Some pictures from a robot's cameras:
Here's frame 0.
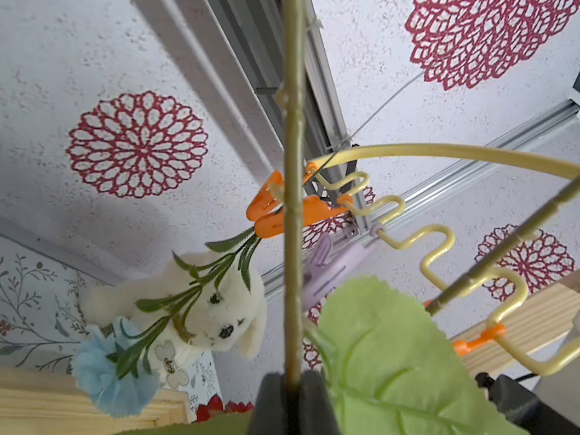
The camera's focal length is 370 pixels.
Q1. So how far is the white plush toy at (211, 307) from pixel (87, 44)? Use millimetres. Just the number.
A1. 285

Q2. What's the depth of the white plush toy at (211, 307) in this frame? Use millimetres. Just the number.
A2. 429

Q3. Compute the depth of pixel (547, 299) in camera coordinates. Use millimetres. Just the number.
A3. 412

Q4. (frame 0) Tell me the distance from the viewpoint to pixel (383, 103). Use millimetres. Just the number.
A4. 582

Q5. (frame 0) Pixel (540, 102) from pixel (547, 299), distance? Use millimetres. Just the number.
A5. 548

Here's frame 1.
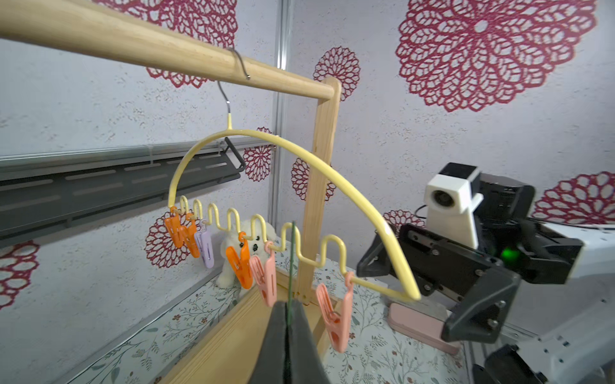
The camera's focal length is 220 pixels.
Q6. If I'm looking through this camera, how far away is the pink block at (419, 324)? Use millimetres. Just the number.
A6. 589

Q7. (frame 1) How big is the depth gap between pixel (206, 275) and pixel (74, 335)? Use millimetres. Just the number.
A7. 281

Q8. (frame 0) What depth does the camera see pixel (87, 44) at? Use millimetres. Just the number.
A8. 354

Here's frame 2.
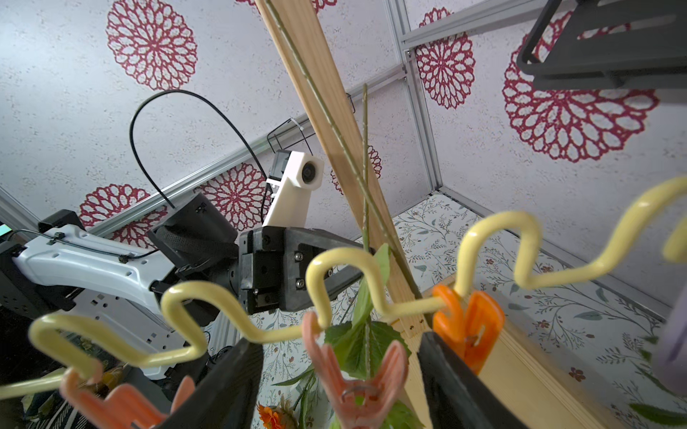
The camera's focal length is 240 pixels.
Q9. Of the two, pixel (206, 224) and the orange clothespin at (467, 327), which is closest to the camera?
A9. orange clothespin at (467, 327)

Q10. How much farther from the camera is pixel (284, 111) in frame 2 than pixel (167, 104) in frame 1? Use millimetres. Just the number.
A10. 125

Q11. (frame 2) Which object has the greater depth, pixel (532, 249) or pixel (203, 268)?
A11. pixel (203, 268)

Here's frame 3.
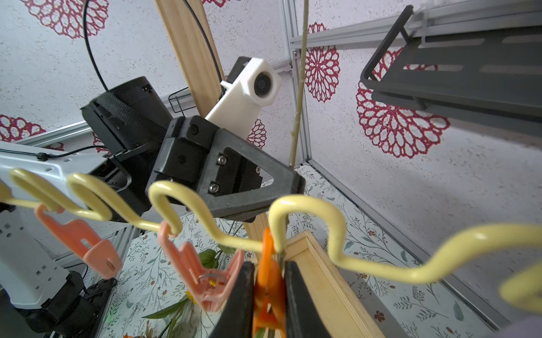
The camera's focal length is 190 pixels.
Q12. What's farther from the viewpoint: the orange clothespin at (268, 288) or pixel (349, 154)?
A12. pixel (349, 154)

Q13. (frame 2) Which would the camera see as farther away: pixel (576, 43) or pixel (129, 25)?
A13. pixel (129, 25)

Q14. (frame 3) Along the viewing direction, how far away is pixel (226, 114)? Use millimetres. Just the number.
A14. 183

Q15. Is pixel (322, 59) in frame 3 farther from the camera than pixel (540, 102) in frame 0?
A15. No

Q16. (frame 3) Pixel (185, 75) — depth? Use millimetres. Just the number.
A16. 229

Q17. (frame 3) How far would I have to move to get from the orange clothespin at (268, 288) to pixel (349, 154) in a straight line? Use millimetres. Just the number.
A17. 570

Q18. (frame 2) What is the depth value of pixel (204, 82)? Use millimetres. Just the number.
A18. 577

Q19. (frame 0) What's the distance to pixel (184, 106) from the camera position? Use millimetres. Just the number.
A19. 455

